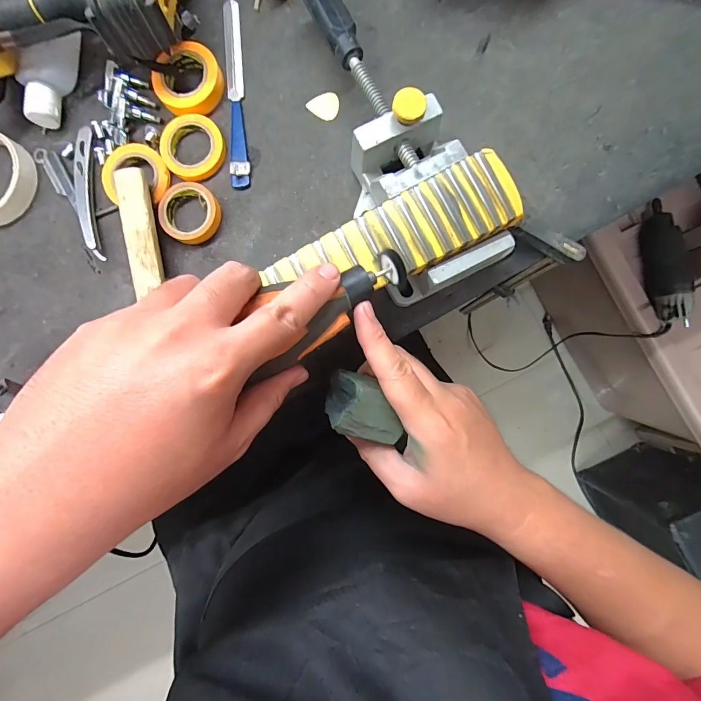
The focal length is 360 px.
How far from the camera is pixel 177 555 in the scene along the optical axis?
0.46m

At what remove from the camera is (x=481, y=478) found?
24.1 centimetres

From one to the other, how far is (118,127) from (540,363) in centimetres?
107.1

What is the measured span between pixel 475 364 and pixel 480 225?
33.43 inches

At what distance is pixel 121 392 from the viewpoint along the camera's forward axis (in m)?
0.15

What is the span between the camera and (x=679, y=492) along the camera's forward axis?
0.72m

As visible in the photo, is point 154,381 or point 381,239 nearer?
point 154,381

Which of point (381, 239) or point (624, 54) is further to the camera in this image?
point (624, 54)

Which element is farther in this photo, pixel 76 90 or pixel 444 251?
pixel 76 90

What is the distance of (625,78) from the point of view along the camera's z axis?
306mm

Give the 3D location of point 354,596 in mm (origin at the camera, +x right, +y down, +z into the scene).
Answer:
(3, 158, 230)

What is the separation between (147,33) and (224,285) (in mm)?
251

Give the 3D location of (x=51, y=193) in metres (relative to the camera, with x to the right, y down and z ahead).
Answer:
(-0.283, -0.149, 0.338)

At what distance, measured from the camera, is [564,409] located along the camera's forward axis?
1020 millimetres

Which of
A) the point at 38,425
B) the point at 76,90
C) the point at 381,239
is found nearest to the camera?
the point at 38,425

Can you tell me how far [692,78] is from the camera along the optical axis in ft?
0.98

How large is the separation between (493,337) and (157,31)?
987 millimetres

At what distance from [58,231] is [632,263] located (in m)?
0.87

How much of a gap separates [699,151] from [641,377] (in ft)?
2.75

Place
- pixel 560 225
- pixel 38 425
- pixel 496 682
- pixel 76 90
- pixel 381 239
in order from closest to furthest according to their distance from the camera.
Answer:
1. pixel 38 425
2. pixel 496 682
3. pixel 381 239
4. pixel 560 225
5. pixel 76 90

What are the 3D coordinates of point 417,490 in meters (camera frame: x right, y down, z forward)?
(0.046, 0.096, 0.245)

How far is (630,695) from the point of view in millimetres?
190

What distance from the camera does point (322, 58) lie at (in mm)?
324
